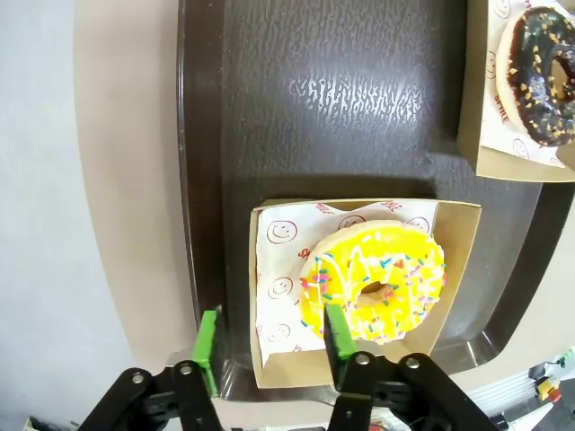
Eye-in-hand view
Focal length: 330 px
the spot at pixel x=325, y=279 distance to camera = 172 mm.
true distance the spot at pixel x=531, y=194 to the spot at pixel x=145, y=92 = 284 mm.
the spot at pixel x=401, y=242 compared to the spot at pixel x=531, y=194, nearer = The spot at pixel x=401, y=242.
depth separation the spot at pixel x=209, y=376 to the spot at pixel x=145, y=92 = 56 mm.
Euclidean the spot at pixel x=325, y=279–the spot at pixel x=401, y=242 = 46 mm.
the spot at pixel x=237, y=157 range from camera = 177 mm.
